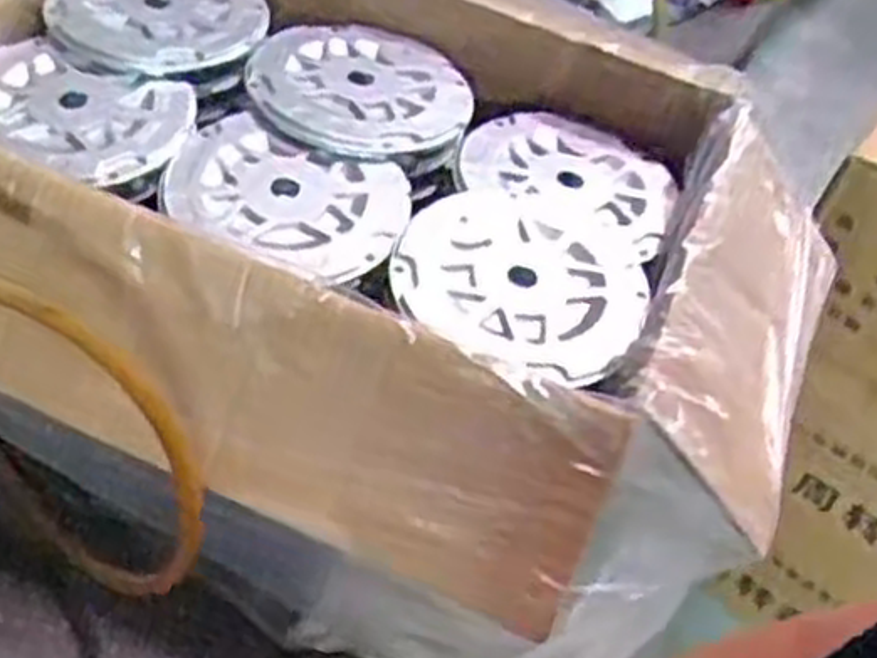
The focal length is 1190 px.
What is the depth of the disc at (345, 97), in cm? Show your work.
Opposite edges: (245, 67), (472, 118)
Real span ~ 14.3 cm
Span in the image = sqrt((472 - 245)**2 + (118 - 67)**2) = 233 px
Depth = focal length * real span / span in the image = 1190 * 14.3 / 233 = 73.0 cm
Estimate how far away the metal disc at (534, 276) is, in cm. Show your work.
Opposite edges: (403, 232), (642, 328)
Real span ~ 13.7 cm
Span in the image = sqrt((642 - 403)**2 + (328 - 232)**2) = 258 px
Depth = focal length * real span / span in the image = 1190 * 13.7 / 258 = 63.2 cm
